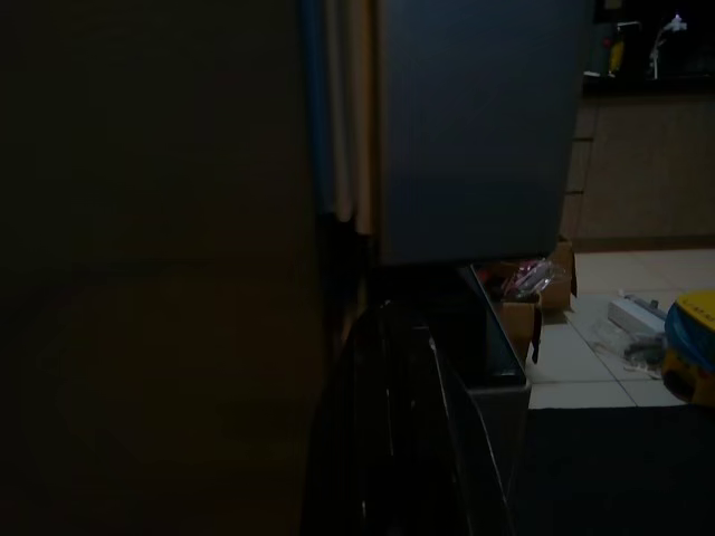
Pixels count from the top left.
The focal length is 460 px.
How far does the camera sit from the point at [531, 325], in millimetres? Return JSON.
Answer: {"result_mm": 1019}
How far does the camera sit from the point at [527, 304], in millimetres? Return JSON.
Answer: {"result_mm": 1020}
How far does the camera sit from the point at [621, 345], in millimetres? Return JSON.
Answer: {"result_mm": 1260}
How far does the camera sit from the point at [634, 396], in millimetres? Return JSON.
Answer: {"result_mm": 1100}
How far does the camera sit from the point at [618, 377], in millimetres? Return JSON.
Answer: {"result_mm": 1155}
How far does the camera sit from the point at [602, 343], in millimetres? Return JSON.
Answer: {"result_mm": 1278}
